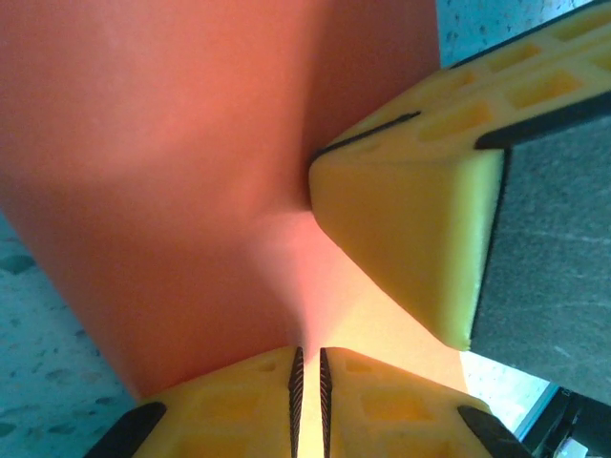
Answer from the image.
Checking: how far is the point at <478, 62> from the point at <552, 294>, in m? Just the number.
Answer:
0.050
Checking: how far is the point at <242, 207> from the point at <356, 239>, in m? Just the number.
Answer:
0.022
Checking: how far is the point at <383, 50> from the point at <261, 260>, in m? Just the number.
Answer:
0.052
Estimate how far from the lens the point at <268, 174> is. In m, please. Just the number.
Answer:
0.071
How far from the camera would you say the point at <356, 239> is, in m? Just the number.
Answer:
0.069
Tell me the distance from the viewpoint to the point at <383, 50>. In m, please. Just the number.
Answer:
0.079
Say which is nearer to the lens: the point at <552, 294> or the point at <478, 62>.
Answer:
point at <552, 294>
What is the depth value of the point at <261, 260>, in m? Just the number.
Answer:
0.076
